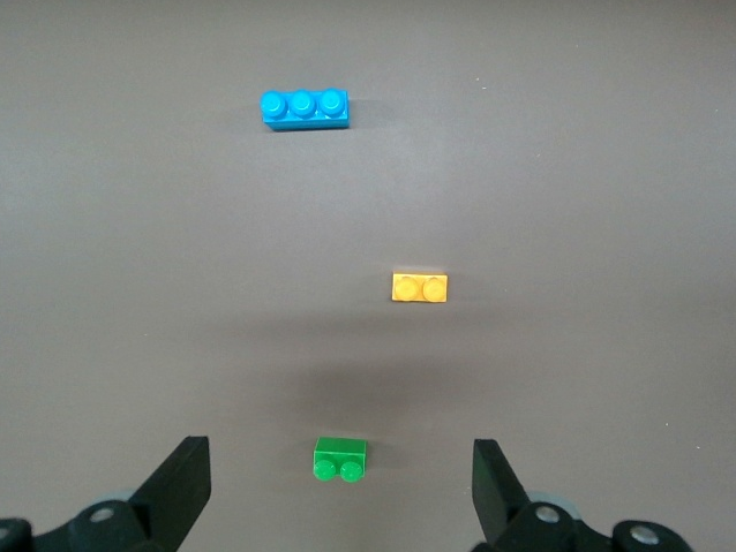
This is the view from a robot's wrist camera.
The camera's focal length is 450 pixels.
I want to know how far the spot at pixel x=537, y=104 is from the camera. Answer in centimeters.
I'd say 52.3 cm.
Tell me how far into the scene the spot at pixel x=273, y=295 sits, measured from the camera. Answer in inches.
I'd say 21.9 in.
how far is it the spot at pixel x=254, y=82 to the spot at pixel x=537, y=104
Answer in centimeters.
Straight line: 33.3 cm.
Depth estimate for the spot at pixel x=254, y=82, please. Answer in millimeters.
526 mm from the camera.
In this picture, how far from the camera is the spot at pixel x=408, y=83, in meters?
Looks like 0.523 m.
